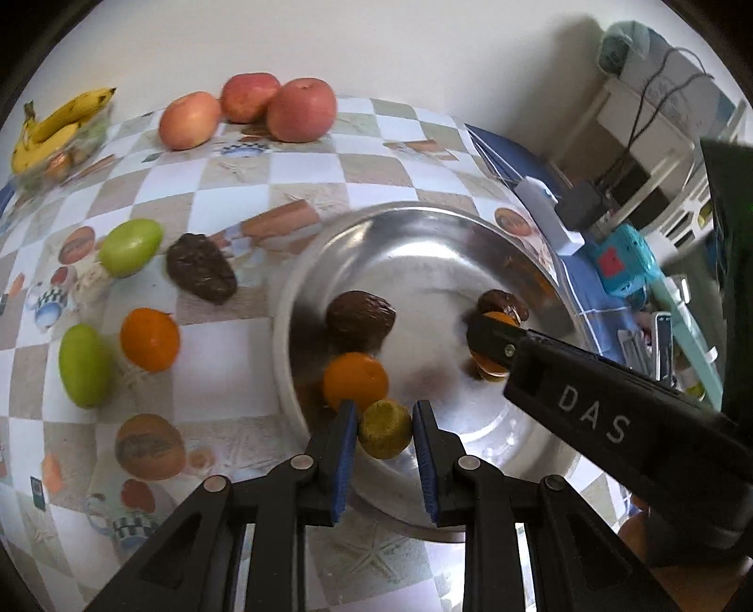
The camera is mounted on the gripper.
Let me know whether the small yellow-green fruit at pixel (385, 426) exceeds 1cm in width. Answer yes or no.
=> yes
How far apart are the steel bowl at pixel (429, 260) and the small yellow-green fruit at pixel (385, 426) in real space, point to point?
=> I get 15.0cm.
